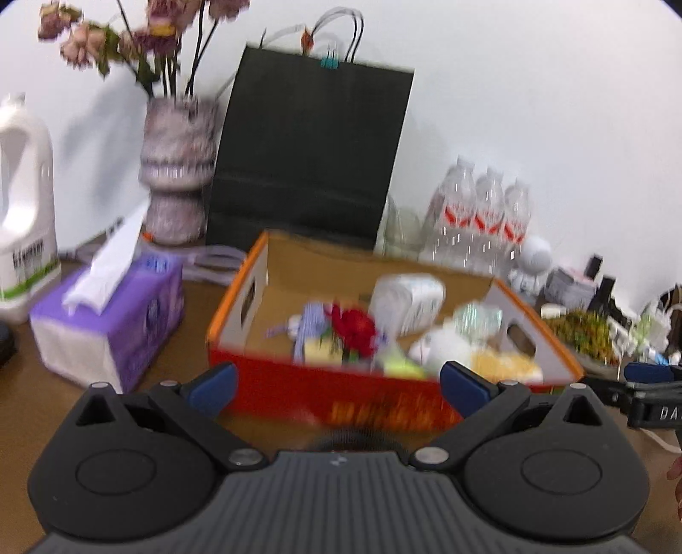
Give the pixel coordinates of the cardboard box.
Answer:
[239, 307]

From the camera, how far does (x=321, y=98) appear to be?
39.2 centimetres

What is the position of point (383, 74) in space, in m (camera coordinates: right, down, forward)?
(0.061, -0.295, 0.371)

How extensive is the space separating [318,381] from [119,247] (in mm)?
191

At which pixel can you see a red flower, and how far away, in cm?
(354, 328), 25.5 cm

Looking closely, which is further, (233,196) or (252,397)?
(233,196)

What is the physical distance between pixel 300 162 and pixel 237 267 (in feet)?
0.570

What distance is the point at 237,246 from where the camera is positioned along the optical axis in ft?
1.502

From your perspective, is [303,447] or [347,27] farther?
[347,27]

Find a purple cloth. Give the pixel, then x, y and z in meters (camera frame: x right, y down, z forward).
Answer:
[311,315], at (-0.029, 0.031, 0.325)

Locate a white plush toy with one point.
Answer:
(443, 345)

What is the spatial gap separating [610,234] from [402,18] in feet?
2.254

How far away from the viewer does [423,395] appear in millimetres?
210

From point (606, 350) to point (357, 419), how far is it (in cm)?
41.9

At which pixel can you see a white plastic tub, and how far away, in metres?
(405, 298), 0.338 metres

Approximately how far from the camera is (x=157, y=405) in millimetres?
75

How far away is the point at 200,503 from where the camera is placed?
0.042 metres

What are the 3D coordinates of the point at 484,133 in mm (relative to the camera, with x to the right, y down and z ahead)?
(268, -284, 501)

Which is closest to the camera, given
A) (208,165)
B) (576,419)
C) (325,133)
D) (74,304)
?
(576,419)

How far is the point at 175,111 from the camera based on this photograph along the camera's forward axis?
0.370 meters

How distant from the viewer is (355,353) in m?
0.251

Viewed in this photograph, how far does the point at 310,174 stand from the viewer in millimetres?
432
